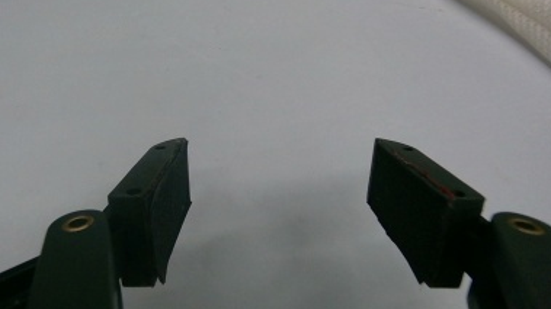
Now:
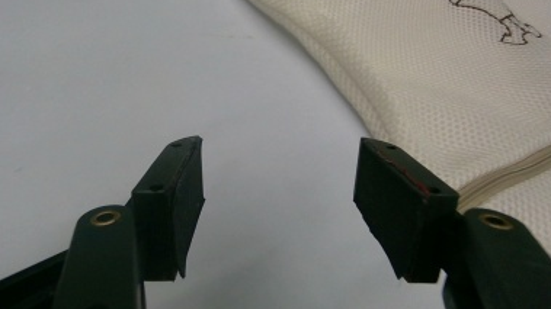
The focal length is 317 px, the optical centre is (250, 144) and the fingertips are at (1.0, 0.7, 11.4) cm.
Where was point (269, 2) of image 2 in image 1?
out of view
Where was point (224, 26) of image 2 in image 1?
[411, 0]
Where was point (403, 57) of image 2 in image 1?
out of view
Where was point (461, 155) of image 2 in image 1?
out of view
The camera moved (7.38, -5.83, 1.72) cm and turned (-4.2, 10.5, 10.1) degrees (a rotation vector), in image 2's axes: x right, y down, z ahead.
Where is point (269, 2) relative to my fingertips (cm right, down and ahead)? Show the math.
Same point in image 1: out of view, so can't triangulate
Estimated depth ≈ 24.8 cm
Right of the camera = (x − centre x) × depth ÷ focal length = (269 − 250) × 24.8 ÷ 317 = 1.5 cm
Down from the camera = (y − centre y) × depth ÷ focal length = (2 − 144) × 24.8 ÷ 317 = -11.1 cm
Offset = (right, down, depth) − fingertips = (1.5, -11.1, 24.8) − (1.0, 0.7, 11.4) = (0.5, -11.8, 13.4) cm
Would closing now pinch that exact spot? no
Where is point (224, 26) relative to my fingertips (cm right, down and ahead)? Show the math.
Same point in image 1: (411, 0)
Lens distortion: small
Corrected for the turn = (411, 0) rotated by (4.2, -10.5, -10.1) degrees = (320, -39)
Parallax in x = 320 − 224 = 96 px
Pixels from centre = 320 − 250 = 70 px
Depth = (focal length × move right − pixels from centre × move ahead) ÷ parallax = (317 × 7.38 − 70 × 1.72) ÷ 96 = (2339.46 − 120.4) ÷ 96 = 2219.06 ÷ 96 = 23.1 cm
Right of the camera = (x − centre x) × depth ÷ focal length = (224 − 250) × 23.1 ÷ 317 = -1.9 cm
Down from the camera = (y − centre y) × depth ÷ focal length = (26 − 144) × 23.1 ÷ 317 = -8.6 cm
Offset = (right, down, depth) − fingertips = (-1.9, -8.6, 23.1) − (1.0, 0.7, 11.4) = (-2.9, -9.3, 11.7) cm
Would closing now pinch that exact spot? no
